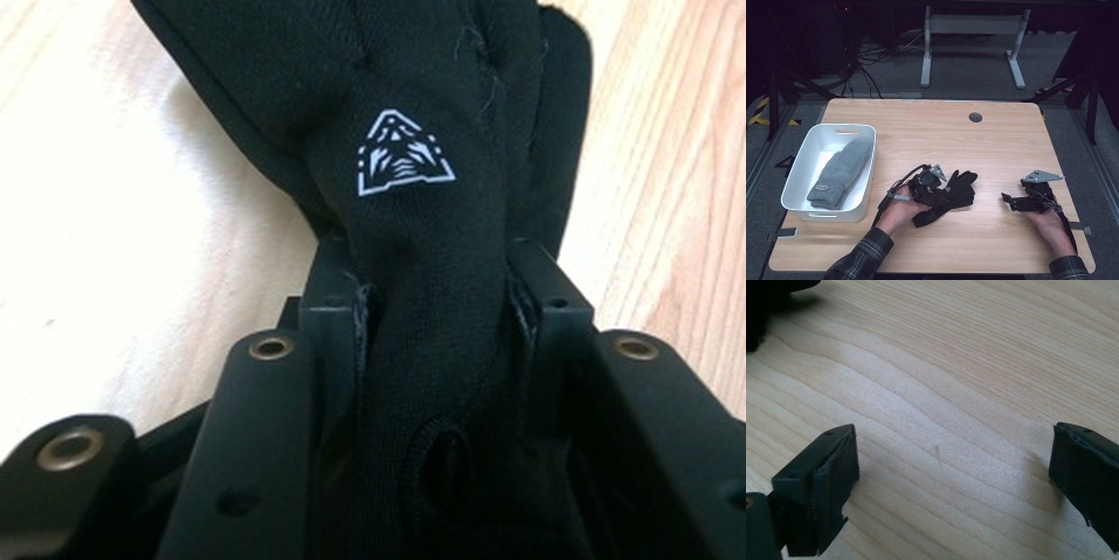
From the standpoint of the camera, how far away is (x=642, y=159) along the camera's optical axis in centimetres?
14.1

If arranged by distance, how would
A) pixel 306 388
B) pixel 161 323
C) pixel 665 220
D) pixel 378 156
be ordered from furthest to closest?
1. pixel 665 220
2. pixel 161 323
3. pixel 378 156
4. pixel 306 388

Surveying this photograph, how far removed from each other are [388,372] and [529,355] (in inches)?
0.91

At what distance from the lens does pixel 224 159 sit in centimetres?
12.3

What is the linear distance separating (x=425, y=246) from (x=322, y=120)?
0.030 m

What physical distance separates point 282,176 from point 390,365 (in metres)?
0.045

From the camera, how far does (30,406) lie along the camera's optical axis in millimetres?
103

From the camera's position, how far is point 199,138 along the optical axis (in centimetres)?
12.4

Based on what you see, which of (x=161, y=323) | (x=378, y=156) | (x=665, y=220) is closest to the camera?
(x=378, y=156)

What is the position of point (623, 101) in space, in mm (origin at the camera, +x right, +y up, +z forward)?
(74, 53, 146)

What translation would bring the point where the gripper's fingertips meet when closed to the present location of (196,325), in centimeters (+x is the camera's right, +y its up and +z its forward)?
(-5.2, -0.8, 0.1)

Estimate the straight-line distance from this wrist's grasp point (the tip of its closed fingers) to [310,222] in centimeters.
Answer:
3.3

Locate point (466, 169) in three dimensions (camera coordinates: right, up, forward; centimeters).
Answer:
(1.7, 1.9, 8.8)

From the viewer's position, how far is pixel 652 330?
0.126 m

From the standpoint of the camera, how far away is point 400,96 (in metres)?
0.090

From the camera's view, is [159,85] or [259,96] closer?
[259,96]

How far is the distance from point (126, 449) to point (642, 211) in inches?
5.28

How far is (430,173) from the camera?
8.7 cm

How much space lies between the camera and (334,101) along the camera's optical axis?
91mm

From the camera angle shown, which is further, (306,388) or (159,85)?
(159,85)

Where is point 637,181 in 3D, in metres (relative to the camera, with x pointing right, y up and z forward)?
(0.074, 0.028, 0.139)

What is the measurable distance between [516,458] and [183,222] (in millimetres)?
87

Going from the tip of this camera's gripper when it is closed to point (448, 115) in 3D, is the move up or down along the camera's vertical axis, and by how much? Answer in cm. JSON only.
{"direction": "up", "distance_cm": 3.2}

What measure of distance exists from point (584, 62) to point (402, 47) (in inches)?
2.47

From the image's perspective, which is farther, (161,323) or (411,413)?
(161,323)

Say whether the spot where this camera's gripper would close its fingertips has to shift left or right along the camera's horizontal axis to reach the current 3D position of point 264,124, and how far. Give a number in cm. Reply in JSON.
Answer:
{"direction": "left", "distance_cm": 3.4}

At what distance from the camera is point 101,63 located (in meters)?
0.126
